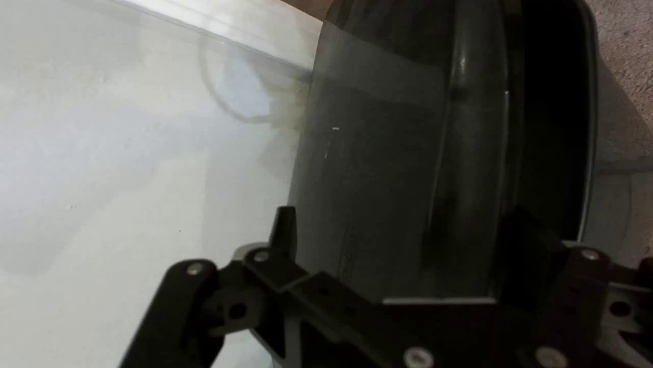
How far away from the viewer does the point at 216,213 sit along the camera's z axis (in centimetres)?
39.9

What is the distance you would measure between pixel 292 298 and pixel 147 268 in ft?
1.076

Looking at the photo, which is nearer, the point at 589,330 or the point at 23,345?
the point at 589,330

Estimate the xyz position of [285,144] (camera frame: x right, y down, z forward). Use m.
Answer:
(-0.050, -0.047, 0.432)

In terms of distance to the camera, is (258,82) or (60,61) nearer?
(60,61)

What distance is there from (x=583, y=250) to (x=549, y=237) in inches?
0.45

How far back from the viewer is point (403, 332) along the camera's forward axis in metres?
0.076

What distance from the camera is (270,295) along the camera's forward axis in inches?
4.05

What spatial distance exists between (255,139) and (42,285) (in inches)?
9.09

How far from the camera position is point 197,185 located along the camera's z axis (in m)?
0.381

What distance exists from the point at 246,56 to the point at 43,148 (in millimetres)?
196

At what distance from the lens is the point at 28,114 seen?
11.68 inches

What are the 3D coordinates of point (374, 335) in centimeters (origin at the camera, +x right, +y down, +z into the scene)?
(0.9, 3.0, 7.5)

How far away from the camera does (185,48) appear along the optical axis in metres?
0.350

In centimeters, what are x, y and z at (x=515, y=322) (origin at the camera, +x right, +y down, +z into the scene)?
(4.5, 3.3, 9.1)

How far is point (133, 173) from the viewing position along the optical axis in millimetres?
346

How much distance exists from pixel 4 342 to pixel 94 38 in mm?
263

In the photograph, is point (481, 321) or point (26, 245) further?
point (26, 245)

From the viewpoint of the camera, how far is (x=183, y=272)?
0.104 metres

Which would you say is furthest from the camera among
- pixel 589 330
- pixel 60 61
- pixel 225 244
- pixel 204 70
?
pixel 225 244

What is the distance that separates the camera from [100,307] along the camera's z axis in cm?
34.8

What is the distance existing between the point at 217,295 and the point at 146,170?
0.284 metres

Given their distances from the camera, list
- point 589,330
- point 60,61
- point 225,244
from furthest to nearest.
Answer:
point 225,244
point 60,61
point 589,330
